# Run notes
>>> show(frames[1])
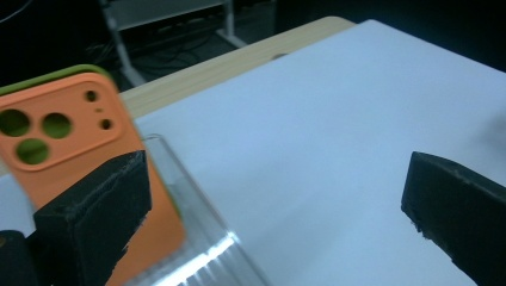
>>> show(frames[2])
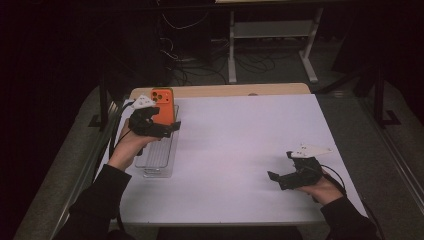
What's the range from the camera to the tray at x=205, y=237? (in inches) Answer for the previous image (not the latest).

Around 9.3 inches.

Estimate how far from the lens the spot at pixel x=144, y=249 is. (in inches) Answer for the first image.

I'd say 8.2 inches.

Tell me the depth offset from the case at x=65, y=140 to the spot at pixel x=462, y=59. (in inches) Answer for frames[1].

12.2 inches farther.

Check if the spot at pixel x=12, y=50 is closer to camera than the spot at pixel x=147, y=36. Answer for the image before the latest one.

Yes

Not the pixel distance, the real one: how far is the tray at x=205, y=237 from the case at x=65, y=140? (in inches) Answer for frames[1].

~5.5 inches

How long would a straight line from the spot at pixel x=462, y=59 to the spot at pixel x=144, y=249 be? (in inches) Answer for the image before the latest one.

Best guess: 22.8 inches.

